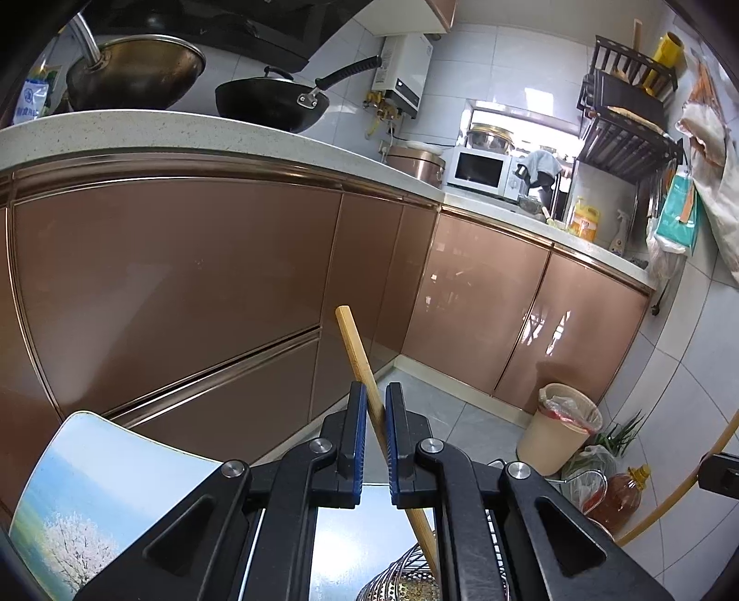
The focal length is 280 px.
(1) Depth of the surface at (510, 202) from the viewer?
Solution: Depth: 129.0 cm.
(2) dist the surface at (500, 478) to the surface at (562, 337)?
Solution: 103.9 cm or so.
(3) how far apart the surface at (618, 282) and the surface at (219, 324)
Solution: It's about 113.8 cm.
